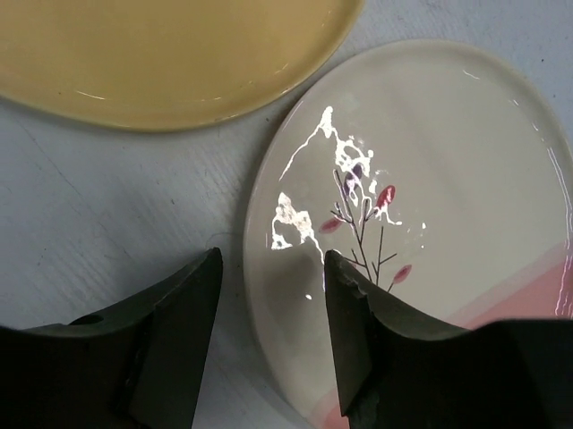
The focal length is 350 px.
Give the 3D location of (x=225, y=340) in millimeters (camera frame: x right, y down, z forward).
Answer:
(-27, 53, 154)

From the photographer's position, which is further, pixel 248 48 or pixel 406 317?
pixel 248 48

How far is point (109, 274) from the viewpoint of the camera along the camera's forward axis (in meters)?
0.138

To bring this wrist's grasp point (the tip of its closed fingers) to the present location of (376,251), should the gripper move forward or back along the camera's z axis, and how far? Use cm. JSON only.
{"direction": "forward", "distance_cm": 2.8}

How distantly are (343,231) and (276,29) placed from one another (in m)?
0.095

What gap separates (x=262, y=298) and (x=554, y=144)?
20.6cm

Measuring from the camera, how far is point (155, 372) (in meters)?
0.072

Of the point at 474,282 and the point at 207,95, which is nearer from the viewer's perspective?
the point at 207,95

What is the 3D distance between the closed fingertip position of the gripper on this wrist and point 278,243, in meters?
0.010

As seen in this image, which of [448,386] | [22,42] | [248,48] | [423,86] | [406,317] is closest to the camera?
[448,386]

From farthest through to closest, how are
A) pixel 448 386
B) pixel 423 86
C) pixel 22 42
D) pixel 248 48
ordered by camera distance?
pixel 423 86
pixel 248 48
pixel 22 42
pixel 448 386

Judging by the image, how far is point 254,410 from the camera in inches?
6.28

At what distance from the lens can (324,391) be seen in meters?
0.170

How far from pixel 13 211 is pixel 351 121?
14.5 cm

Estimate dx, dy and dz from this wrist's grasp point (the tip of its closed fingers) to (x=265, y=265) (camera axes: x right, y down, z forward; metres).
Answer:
(-0.003, 0.004, 0.006)

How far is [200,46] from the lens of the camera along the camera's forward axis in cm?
13.9

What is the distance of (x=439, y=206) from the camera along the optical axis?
0.622ft

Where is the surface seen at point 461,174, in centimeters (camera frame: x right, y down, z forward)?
(9.7, -2.5, 19.4)

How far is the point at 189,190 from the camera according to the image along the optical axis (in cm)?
14.7

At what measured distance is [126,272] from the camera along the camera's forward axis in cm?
14.0

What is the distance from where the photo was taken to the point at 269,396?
16.2 centimetres

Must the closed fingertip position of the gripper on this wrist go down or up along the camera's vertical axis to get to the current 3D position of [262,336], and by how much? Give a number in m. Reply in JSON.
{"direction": "down", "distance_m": 0.035}

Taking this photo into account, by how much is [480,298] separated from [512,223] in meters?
0.049

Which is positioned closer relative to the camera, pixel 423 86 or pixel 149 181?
pixel 149 181

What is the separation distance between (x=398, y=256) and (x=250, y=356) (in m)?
0.089

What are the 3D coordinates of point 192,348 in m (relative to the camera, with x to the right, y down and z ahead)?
(-0.027, 0.037, 0.100)

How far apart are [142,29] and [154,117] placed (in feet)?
0.112
